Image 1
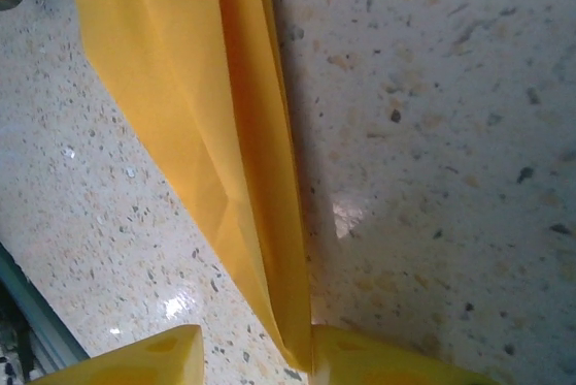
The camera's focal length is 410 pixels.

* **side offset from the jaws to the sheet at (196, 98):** 1.4 cm left.
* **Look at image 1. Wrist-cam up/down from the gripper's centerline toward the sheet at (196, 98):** Up.
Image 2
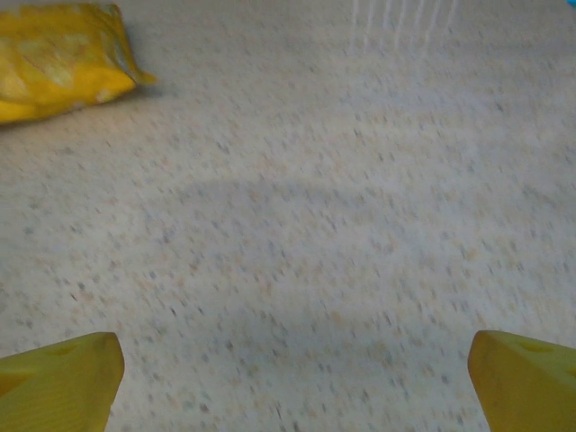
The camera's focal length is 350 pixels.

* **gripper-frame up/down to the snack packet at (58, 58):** 6.6 cm up.
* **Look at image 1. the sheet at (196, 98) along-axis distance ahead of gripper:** 2.6 cm.
